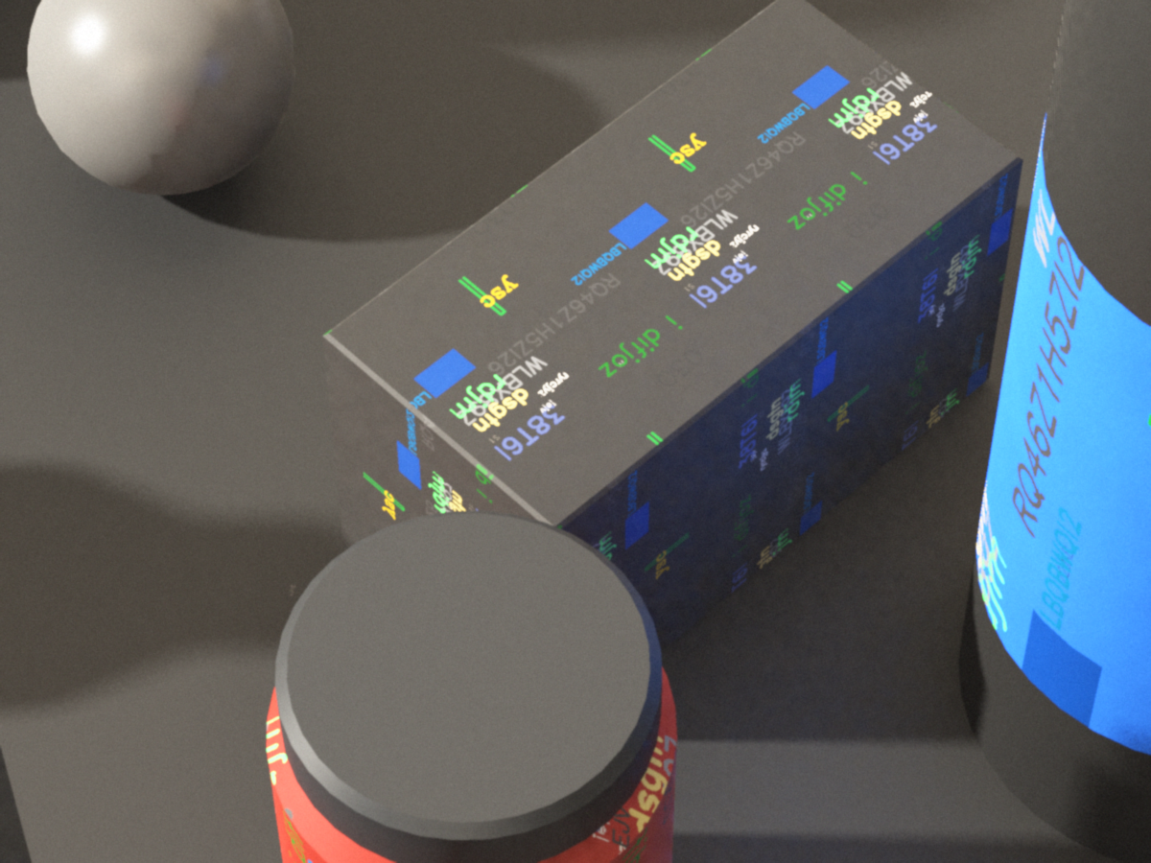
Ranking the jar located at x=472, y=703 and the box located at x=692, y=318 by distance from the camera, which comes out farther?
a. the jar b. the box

b

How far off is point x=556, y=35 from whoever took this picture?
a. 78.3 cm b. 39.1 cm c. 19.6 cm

a

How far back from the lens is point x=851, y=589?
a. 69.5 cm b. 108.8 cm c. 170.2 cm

a

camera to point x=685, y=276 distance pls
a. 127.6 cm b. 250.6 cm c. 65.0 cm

c

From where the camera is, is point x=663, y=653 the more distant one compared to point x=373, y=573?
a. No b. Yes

b

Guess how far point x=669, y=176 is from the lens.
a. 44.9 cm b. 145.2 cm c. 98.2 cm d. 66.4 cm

d

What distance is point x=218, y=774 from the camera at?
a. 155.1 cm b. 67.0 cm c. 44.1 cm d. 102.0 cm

b

